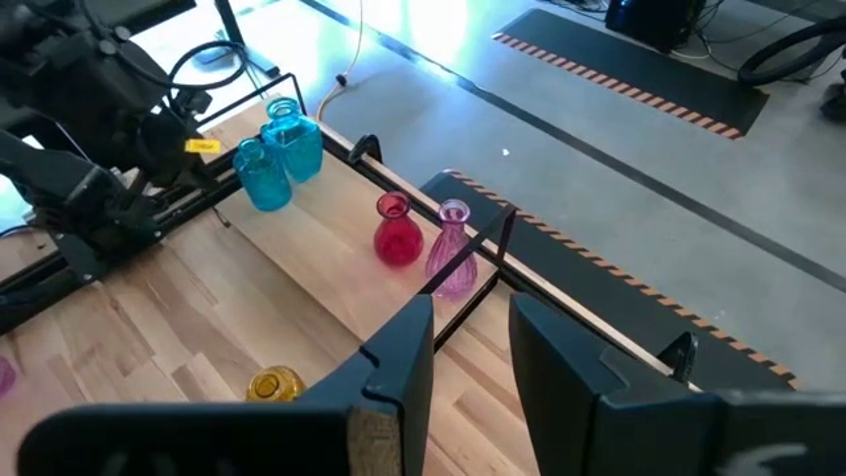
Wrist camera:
The red vase at (398, 238) width, in inches? No need to be exact.

2 inches.

What's nearer the camera in this picture, the ribbed pink vase at (456, 216) or the red vase at (398, 238)?

The ribbed pink vase.

Now find how far the red vase at (398, 238) is from the ribbed pink vase at (456, 216). I need it in inches. No need to be exact.

5 inches.

